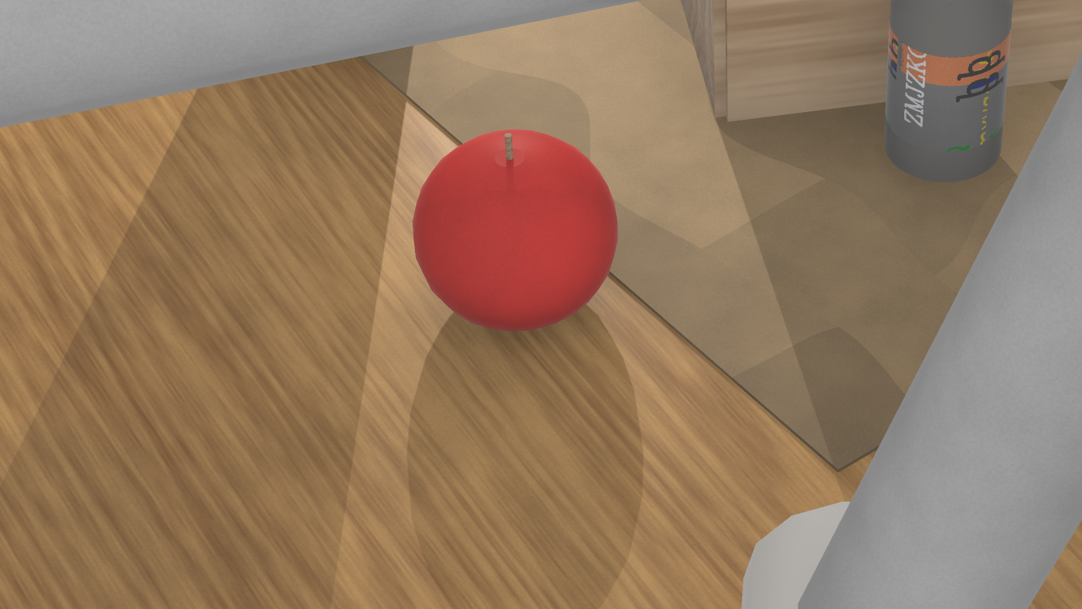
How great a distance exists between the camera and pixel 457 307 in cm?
96.9

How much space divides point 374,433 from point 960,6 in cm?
26.1

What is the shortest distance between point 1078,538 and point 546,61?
0.319m

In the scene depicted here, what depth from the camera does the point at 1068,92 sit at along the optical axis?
0.604 metres

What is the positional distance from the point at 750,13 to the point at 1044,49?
122mm

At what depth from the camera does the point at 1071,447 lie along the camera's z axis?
0.641 m

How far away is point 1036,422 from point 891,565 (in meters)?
0.066

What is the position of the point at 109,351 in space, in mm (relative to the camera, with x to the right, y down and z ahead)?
(-157, 17, 996)

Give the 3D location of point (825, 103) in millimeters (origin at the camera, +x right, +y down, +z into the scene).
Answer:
(111, -79, 1072)

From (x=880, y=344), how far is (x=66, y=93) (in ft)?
1.671

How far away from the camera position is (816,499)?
0.924 metres

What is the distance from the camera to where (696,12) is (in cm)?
108.8

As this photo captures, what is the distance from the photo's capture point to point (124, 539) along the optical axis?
0.927 m

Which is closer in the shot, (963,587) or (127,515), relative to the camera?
(963,587)

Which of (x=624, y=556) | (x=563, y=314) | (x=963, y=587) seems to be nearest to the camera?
(x=963, y=587)

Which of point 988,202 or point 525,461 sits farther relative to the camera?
point 988,202

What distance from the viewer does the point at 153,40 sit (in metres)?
0.507

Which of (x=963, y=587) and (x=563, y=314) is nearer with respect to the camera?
(x=963, y=587)

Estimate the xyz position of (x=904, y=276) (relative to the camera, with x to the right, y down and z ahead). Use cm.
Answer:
(13.3, -1.0, 100.2)

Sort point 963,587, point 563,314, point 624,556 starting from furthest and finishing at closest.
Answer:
point 563,314, point 624,556, point 963,587

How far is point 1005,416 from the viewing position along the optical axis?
0.639 metres

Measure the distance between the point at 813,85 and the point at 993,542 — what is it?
0.426 meters

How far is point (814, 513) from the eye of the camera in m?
0.755
